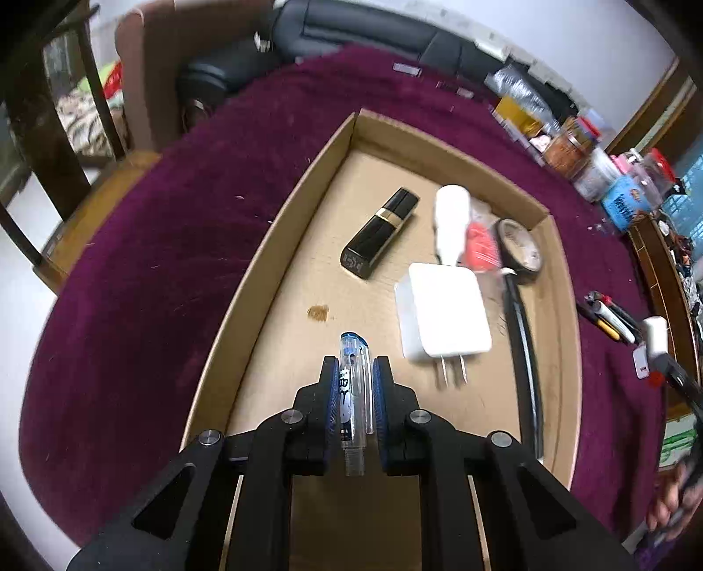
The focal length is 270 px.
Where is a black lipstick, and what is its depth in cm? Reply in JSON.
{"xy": [380, 233], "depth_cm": 15.1}
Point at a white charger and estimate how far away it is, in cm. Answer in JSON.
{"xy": [442, 316], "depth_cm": 13.1}
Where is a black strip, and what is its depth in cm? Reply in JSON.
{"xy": [525, 365], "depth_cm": 14.9}
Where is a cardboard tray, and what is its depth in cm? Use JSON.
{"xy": [281, 259], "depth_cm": 13.7}
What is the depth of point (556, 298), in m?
0.17
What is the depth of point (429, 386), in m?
0.14
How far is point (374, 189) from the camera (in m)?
0.19
